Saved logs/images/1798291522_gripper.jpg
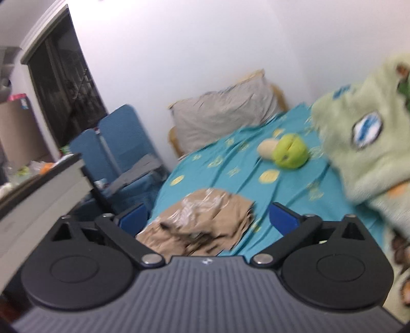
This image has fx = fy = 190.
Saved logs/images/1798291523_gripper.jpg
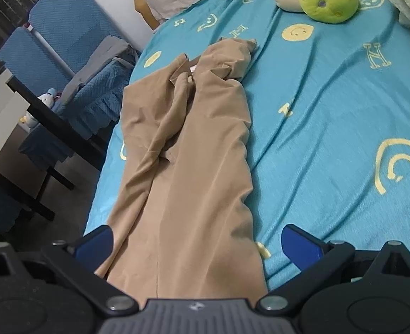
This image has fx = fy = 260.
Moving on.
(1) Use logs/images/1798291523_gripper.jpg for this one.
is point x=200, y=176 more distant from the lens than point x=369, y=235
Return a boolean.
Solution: True
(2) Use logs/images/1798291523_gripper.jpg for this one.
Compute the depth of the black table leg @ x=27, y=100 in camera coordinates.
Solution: 0.726 metres.
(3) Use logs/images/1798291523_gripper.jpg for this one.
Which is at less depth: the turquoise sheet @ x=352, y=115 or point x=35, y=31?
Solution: The turquoise sheet @ x=352, y=115.
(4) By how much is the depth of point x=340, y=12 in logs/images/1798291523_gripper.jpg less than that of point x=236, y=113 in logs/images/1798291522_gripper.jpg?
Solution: 0.731 metres.
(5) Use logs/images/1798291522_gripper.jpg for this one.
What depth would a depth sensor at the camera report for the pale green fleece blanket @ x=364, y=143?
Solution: 0.253 metres.
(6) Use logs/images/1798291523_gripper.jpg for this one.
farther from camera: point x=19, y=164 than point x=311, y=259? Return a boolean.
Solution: True
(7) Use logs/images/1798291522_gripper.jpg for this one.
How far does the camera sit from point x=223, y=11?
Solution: 1.072 metres.
